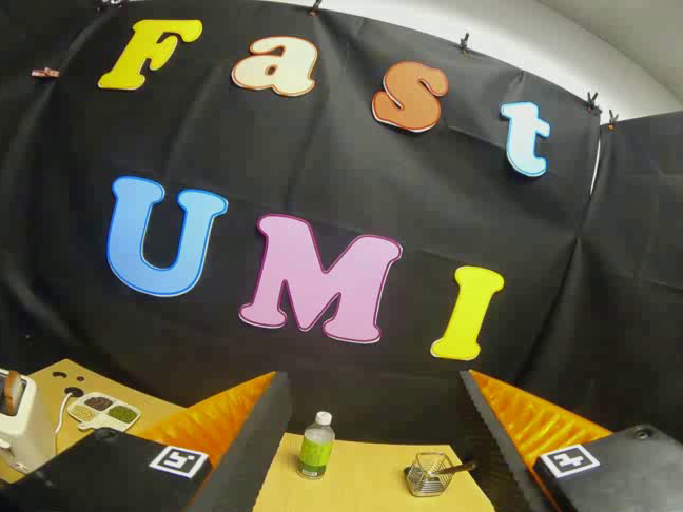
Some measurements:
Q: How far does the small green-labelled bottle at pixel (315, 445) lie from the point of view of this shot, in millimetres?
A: Approximately 572 millimetres
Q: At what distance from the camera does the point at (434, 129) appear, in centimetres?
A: Approximately 82.9 centimetres
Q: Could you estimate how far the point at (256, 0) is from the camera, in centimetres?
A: Approximately 77.1 centimetres
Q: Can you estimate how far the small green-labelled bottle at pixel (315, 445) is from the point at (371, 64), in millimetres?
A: Approximately 1047 millimetres
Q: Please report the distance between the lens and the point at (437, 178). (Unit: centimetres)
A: Approximately 83.2 centimetres
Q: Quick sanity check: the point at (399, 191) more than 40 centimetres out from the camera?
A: Yep
